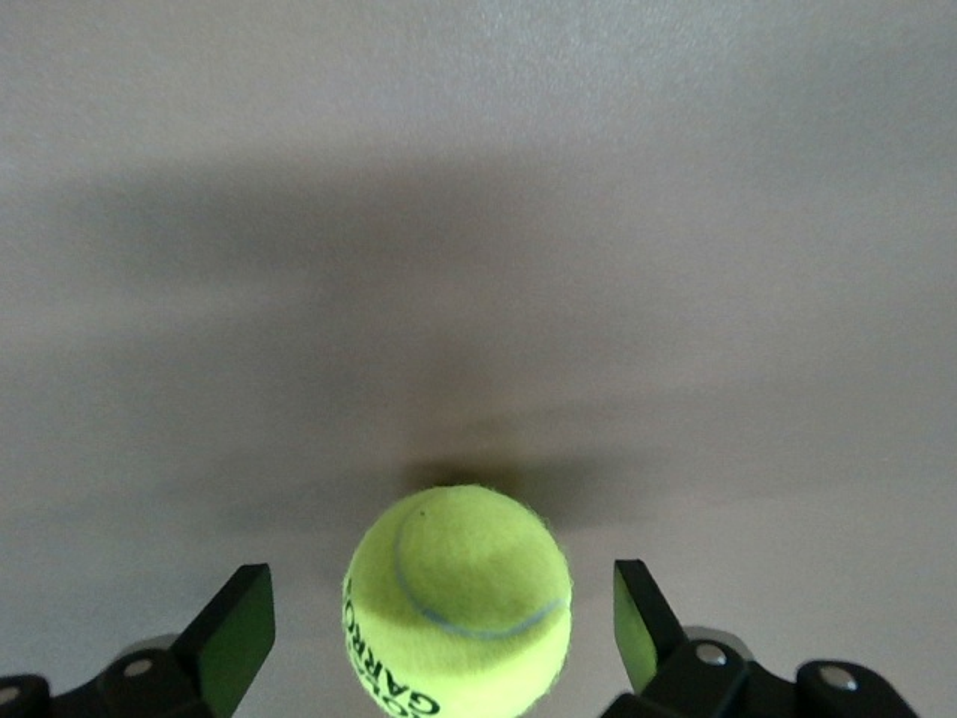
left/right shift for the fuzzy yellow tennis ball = right 0.4 cm
